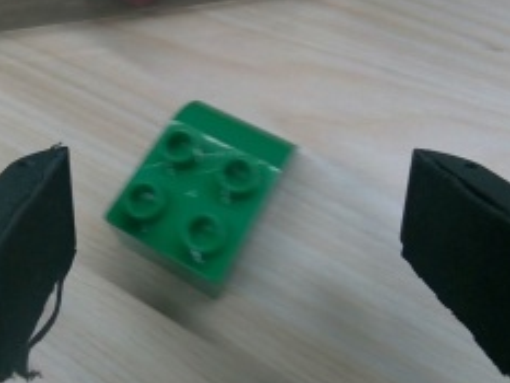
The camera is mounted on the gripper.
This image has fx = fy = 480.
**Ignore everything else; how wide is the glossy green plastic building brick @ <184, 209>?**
32 mm, roughly.

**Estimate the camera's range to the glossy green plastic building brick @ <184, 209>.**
Close to 121 mm.

